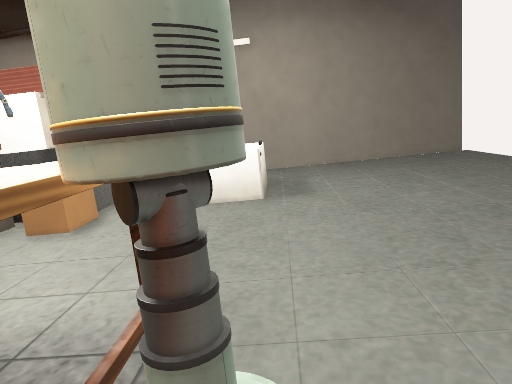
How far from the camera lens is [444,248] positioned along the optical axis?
2.177 meters

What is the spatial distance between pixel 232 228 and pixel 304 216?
665 mm

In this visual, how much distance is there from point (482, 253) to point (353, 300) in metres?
0.929

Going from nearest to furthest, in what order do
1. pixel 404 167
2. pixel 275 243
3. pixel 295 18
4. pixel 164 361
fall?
pixel 164 361 < pixel 275 243 < pixel 404 167 < pixel 295 18

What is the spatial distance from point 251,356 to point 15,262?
237.5cm

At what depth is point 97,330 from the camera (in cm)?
166.2

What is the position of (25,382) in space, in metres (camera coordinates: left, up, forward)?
(0.869, -0.718, 1.346)

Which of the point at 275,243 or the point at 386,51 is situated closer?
the point at 275,243

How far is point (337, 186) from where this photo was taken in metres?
4.461

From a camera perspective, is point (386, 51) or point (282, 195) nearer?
point (282, 195)

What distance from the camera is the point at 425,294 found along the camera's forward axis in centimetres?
166.7

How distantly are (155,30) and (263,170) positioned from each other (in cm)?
411.3

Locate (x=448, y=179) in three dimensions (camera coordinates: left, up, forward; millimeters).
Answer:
(-2246, 146, 4165)

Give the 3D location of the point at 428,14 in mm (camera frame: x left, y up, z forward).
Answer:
(-2994, 3081, 6197)

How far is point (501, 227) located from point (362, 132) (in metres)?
4.432

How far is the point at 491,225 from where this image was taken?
8.161 feet

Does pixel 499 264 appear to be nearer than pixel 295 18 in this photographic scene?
Yes

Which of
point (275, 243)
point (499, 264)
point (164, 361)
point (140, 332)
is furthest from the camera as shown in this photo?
point (275, 243)

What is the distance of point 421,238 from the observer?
7.822 feet

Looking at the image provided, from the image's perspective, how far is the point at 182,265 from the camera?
56.9 cm

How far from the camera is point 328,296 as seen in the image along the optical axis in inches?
68.74

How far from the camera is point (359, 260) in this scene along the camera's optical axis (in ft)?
7.005

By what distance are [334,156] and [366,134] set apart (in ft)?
2.312
